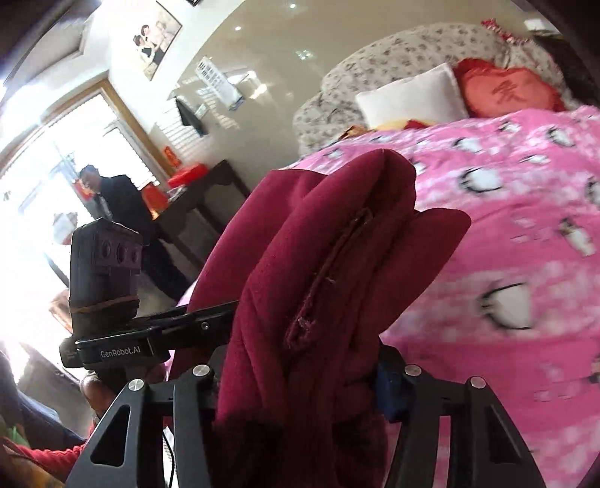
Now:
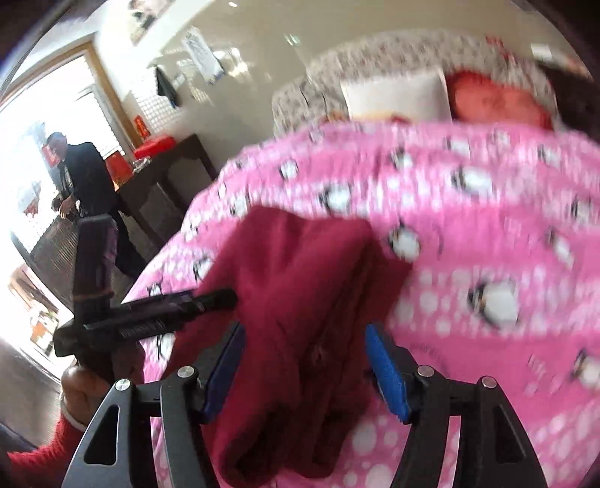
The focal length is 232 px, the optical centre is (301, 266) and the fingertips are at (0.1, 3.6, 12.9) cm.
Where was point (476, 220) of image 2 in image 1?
[486, 220]
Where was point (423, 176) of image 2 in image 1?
[433, 181]
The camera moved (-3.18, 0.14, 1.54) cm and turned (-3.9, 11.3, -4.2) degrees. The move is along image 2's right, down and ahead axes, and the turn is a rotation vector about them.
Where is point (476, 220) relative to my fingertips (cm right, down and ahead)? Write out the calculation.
In image 1: (486, 220)
Lens distortion: noticeable, but triangulation still works here
Without the rotation = (486, 220) rotated by (3.9, -11.3, 4.2) degrees = (425, 221)
Parallax in x = 425 - 476 = -51 px
Pixels from centre = 425 - 301 = 124 px
Depth = (focal length · move right - pixels from centre · move ahead) / parallax = (232 · (-3.18) - 124 · 1.54) / (-51) = (-737.76 - 190.96) / (-51) = -928.72 / (-51) = 18.2 cm
Right of the camera ≈ 17.8 cm
Down from the camera ≈ -4.7 cm
Offset = (right, down, depth) - fingertips = (17.8, -4.7, 18.2) - (0.1, 3.6, 12.9) = (17.7, -8.3, 5.3) cm
Would closing now pinch that exact spot? no
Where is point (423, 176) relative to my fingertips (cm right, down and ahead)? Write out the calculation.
In image 1: (433, 181)
Lens distortion: too large to triangulate
Estimated depth ≈ 25.0 cm
Right of the camera ≈ 15.5 cm
Down from the camera ≈ -11.5 cm
Offset = (right, down, depth) - fingertips = (15.5, -11.5, 25.0) - (0.1, 3.6, 12.9) = (15.4, -15.1, 12.1) cm
Would closing now pinch that exact spot? no
